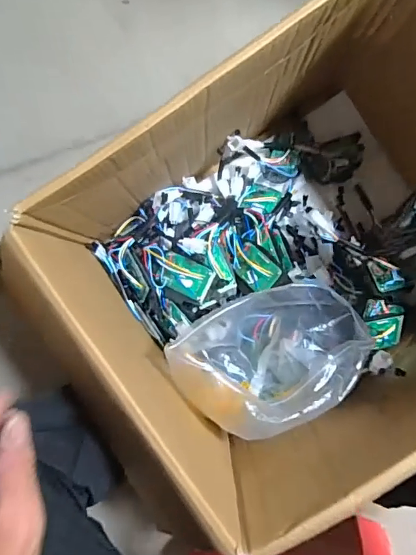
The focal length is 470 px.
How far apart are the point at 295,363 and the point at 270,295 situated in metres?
0.10

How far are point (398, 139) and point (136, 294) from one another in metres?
0.49

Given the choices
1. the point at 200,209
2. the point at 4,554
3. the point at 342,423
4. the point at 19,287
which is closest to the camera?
the point at 4,554

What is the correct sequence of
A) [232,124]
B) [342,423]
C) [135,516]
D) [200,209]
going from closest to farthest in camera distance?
[342,423], [232,124], [200,209], [135,516]

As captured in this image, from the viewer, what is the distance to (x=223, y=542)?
1.468 ft

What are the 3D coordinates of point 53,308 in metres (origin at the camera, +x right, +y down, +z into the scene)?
(-0.148, 0.030, 0.441)

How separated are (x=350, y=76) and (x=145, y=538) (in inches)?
33.54

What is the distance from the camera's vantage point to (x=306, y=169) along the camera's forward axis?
779 mm

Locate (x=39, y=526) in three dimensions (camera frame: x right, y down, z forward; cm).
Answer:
(-9.9, 14.6, 26.9)

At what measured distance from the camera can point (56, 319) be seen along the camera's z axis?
0.44 metres

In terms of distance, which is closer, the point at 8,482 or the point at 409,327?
the point at 8,482

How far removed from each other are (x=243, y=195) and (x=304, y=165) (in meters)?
0.12

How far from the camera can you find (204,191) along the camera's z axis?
2.522 ft

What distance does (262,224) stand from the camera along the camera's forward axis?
728mm

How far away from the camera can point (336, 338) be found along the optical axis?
2.185 feet

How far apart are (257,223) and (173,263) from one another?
0.14m

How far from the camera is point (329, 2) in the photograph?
0.46 metres

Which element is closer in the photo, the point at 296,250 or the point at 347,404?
the point at 347,404

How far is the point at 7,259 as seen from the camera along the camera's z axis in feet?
1.57

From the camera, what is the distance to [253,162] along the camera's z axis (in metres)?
0.77

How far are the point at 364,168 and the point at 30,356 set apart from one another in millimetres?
672

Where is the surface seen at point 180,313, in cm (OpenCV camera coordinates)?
(-4.3, 5.4, 70.5)

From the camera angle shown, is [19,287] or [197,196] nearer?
[19,287]
